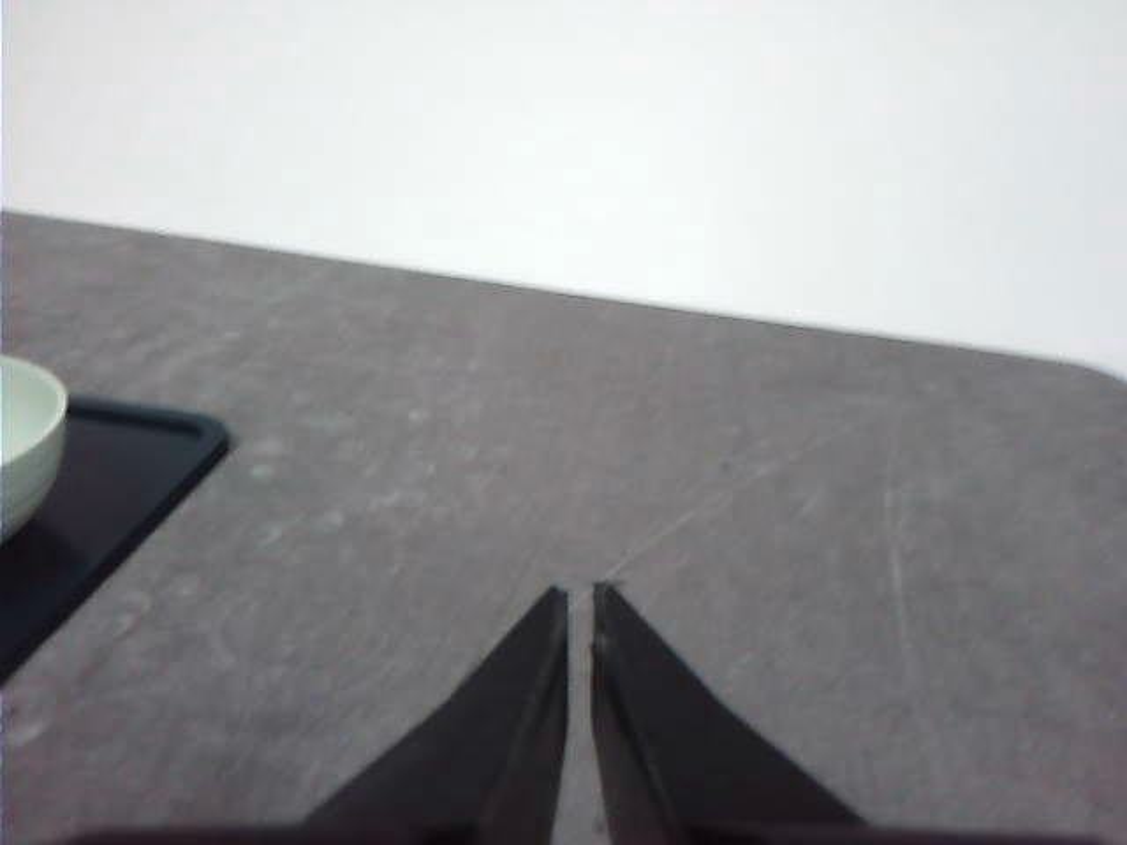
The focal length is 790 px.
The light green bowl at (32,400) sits 33.6 cm from the camera.
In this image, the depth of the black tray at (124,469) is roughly 38.8 cm.
